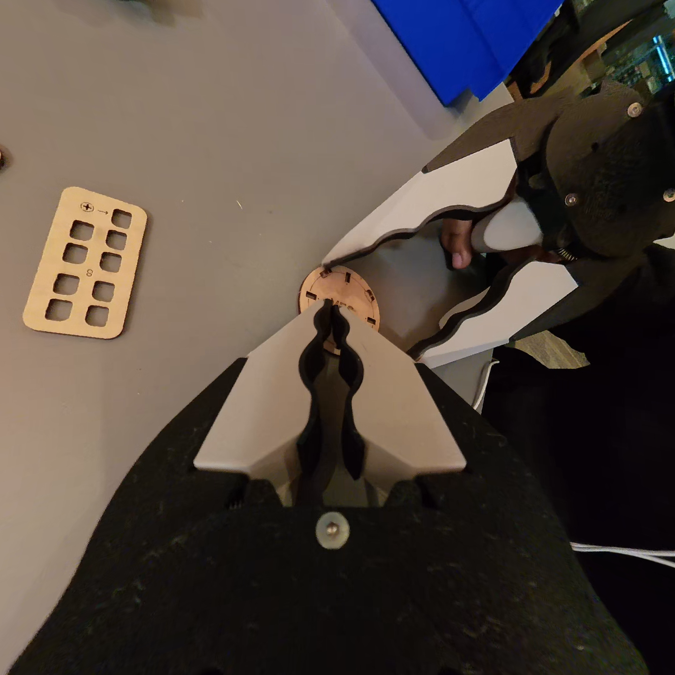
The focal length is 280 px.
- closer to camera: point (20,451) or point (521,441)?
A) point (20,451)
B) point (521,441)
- A) point (20,451)
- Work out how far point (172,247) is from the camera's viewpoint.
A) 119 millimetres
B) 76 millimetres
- A) 119 millimetres
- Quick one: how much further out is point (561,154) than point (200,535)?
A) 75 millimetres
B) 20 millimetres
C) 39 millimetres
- A) 75 millimetres
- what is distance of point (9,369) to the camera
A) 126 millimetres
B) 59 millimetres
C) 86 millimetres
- C) 86 millimetres
